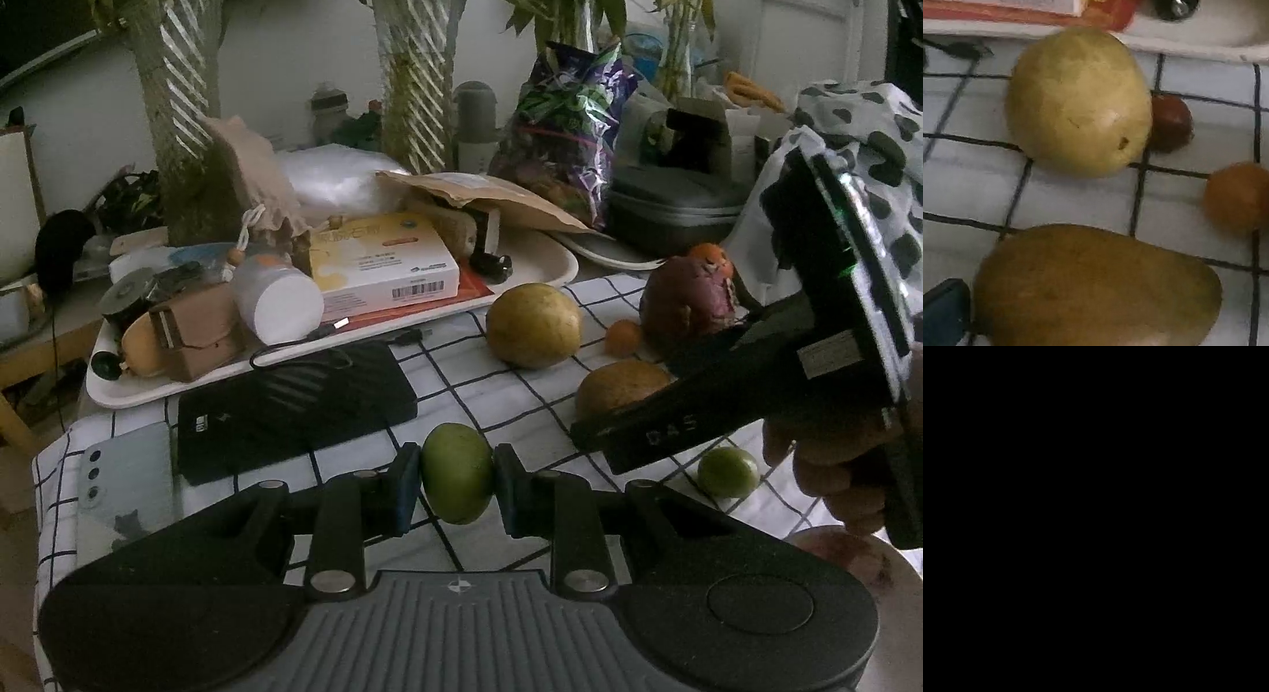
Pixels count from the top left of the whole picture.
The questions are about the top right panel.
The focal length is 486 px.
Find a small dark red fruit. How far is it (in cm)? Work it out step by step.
Location: (1170, 122)
Endpoints: (1169, 152), (1174, 95)
Size in pixels = sqrt((1174 - 1169)^2 + (152 - 95)^2) = 57 px
Actual size: about 2.3 cm
Depth = focal length * actual size / size in pixels = 486 * 2.3 / 57 = 19.6 cm
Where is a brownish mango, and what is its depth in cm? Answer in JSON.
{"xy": [1095, 302], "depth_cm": 12.2}
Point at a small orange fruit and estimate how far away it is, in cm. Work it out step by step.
Location: (1242, 197)
Endpoints: (1227, 166), (1257, 230)
Size in pixels = sqrt((1257 - 1227)^2 + (230 - 166)^2) = 71 px
Actual size: about 2.5 cm
Depth = focal length * actual size / size in pixels = 486 * 2.5 / 71 = 17.1 cm
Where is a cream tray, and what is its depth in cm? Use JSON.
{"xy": [1257, 28], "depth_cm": 23.5}
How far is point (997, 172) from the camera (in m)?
0.189
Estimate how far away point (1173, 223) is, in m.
0.176
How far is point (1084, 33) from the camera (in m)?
0.165
